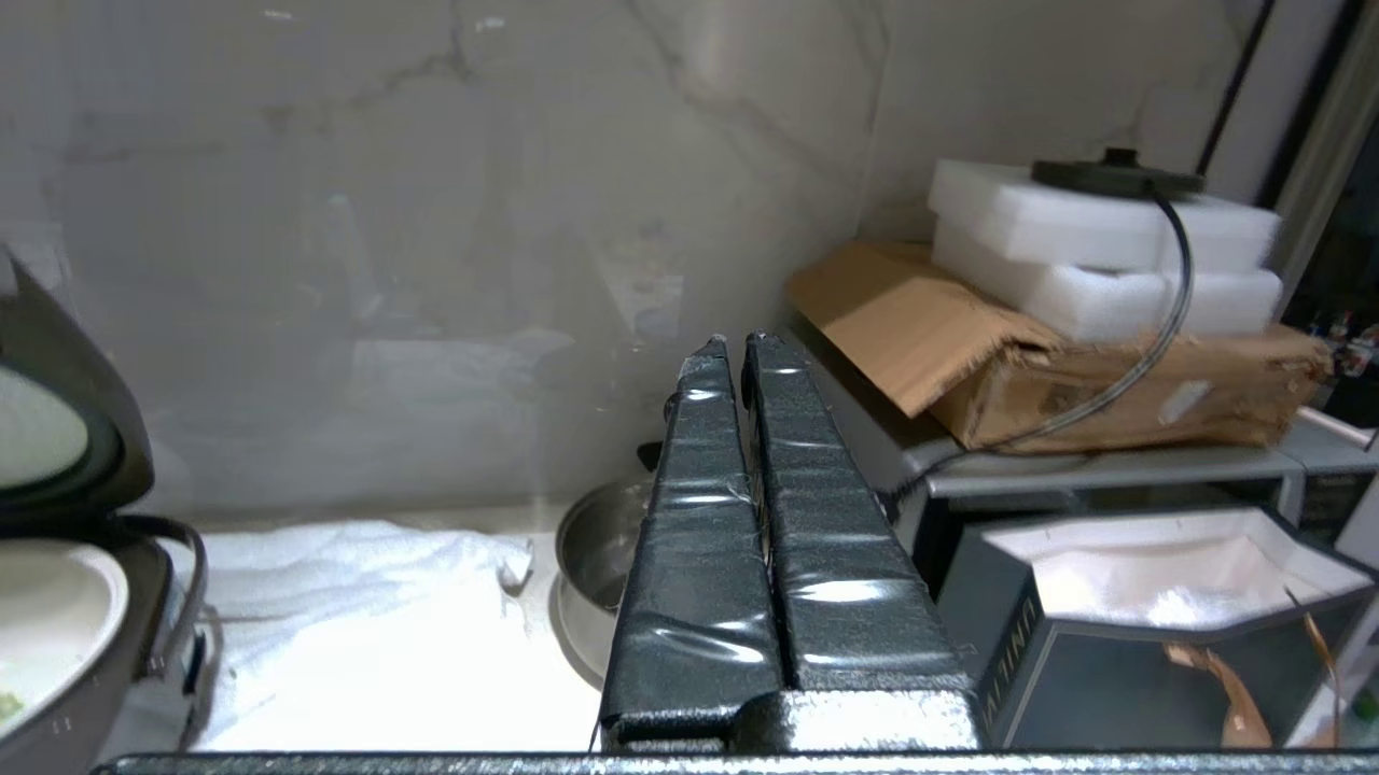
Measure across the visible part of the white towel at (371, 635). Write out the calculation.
Actual span: about 28.3 cm
Edges: (220, 635), (525, 635)
Span in pixels = 525 - 220 = 305 px
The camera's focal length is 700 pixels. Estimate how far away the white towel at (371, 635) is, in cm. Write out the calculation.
Distance = focal length * actual span / span in pixels = 700 * 28.3 / 305 = 65.0 cm
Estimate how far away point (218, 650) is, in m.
0.641
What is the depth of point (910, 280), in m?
0.653
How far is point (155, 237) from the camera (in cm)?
63.4
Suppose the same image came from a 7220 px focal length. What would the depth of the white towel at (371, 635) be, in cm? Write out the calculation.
Distance = focal length * actual span / span in pixels = 7220 * 28.3 / 305 = 669.9 cm
